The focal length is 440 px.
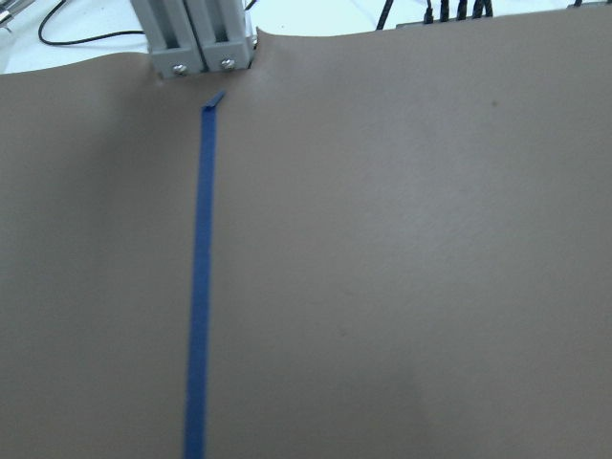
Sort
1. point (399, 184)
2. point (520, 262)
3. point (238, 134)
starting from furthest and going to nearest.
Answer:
point (238, 134), point (399, 184), point (520, 262)

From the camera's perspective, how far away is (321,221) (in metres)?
0.254

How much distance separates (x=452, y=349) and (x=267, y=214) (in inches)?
4.86

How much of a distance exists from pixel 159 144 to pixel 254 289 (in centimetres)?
12.1

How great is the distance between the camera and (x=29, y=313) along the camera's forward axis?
0.786 ft

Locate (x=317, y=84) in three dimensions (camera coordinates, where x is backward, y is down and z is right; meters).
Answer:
(-0.303, -0.098, 0.007)

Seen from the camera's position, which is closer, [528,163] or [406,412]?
[406,412]

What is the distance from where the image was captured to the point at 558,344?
0.706 feet

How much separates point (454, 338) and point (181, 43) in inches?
9.60

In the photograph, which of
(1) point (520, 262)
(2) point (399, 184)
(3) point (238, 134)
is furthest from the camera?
(3) point (238, 134)

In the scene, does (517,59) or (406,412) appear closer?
(406,412)

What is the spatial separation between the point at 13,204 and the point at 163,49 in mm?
136

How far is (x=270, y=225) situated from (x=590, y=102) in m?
0.219

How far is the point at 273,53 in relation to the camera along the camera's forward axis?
12.54 inches

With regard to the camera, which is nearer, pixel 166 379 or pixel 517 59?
pixel 166 379

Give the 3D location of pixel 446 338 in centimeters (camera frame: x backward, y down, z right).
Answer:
(-22.0, 5.5, 6.9)

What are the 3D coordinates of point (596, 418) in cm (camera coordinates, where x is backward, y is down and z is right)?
(-19.9, 8.6, 13.1)

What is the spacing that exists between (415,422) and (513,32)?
10.75 inches

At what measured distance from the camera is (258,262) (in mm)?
245

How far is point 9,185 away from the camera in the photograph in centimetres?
28.0

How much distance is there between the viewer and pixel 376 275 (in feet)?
0.778

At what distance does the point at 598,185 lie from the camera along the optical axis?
25.4 cm

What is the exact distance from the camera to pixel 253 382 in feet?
0.707
